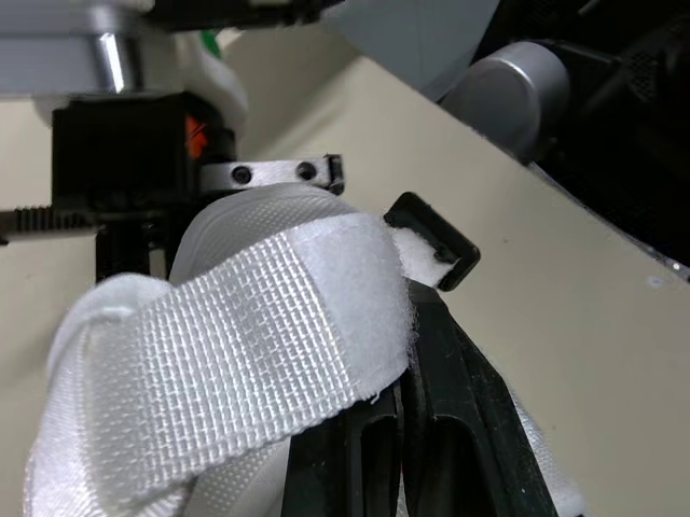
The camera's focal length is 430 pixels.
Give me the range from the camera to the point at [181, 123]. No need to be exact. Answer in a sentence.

The point at [181, 123] lies at roughly 0.12 m from the camera.

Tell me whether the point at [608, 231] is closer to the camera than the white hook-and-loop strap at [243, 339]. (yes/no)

No

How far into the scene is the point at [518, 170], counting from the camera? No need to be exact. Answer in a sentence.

The z-distance from the camera to the point at [518, 170] is 0.18 m.

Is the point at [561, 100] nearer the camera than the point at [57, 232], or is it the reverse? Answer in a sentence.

Between the point at [561, 100] and the point at [57, 232], the one that comes first in depth is the point at [57, 232].

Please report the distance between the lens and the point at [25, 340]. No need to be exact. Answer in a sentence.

The point at [25, 340] sits 0.17 m from the camera.

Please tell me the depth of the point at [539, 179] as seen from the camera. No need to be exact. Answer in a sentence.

The distance from the camera to the point at [539, 179] is 0.18 m.

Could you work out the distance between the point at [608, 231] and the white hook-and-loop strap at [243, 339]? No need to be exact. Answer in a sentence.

distance from the point at [608, 231] to the white hook-and-loop strap at [243, 339] is roughly 0.16 m

